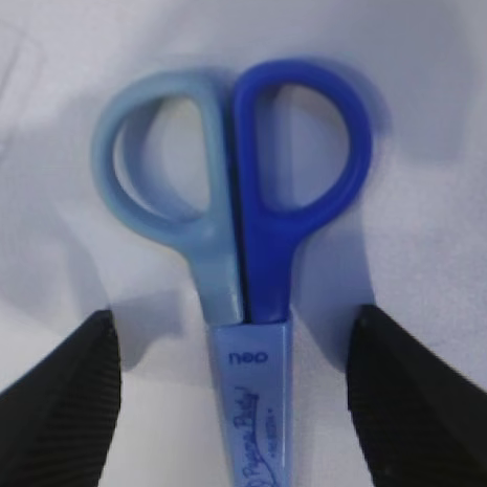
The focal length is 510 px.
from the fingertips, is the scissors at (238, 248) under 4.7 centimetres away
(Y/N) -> Y
